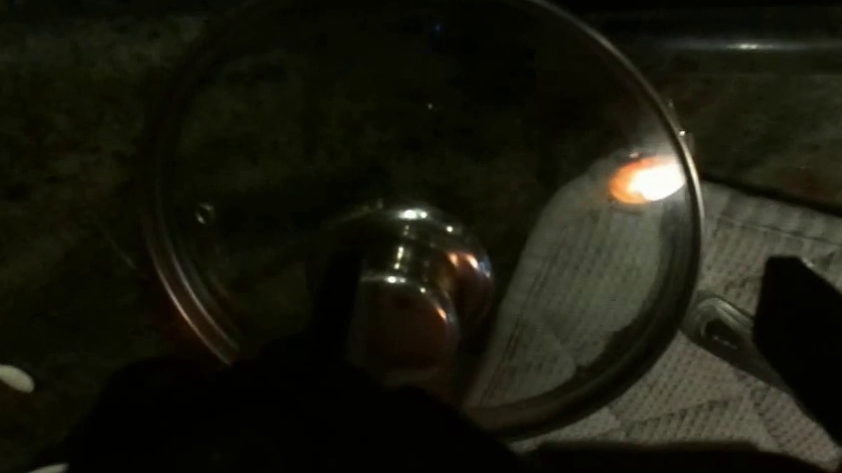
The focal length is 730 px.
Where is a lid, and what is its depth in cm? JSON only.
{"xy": [403, 119], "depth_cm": 23.5}
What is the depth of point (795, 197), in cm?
23.8
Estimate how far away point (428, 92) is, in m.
0.23
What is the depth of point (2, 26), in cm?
24.2
